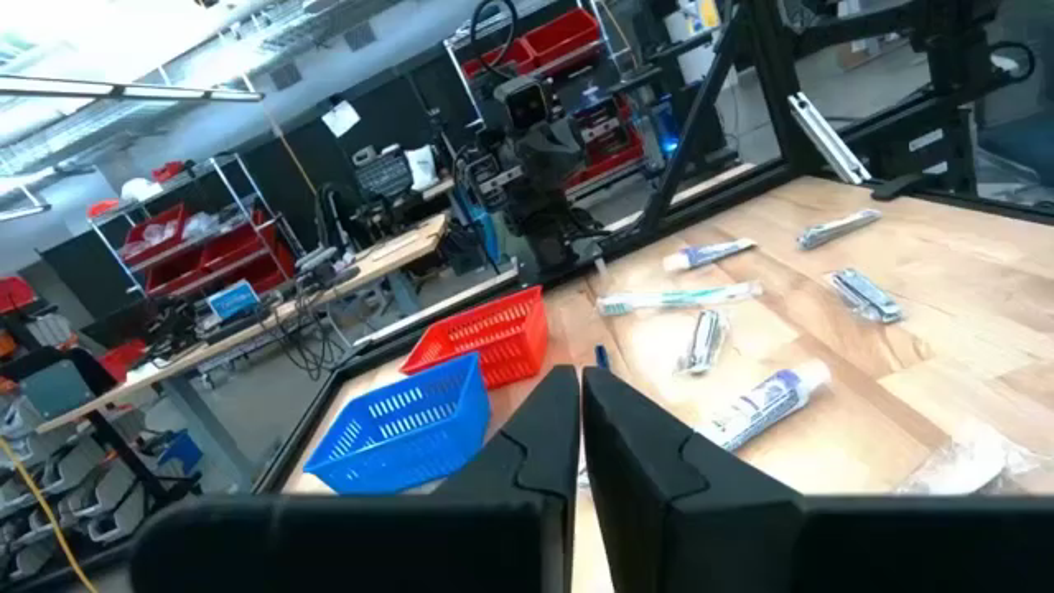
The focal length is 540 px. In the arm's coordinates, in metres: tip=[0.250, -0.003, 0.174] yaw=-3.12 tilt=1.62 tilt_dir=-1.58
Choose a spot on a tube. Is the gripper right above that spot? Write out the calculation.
Tube: pixel (758, 406)
Going straight down, the gripper lands: below the picture
Offset right in the picture ~ 0.077 m
Offset up in the picture ~ 0.205 m
Picture right, in the arm's axes = (cos(yaw), sin(yaw)) = (cos(-3.12), sin(-3.12)) = (-1.000, -0.022)
Picture up, in the arm's axes = (-sin(yaw), cos(yaw)) = (0.022, -1.000)
Move = offset right * picture right + offset up * picture up = 0.077 * (-1.000, -0.022) + 0.205 * (0.022, -1.000) = (-0.072, -0.207) m
Target = tip + move = (0.250, -0.003) + (-0.072, -0.207) = (0.178, -0.210) m
Length of the move = sqrt((-0.072)**2 + (-0.207)**2) = 0.219 m
Lined up (within 0.02 m)? 0.219 >= 0.02, so no
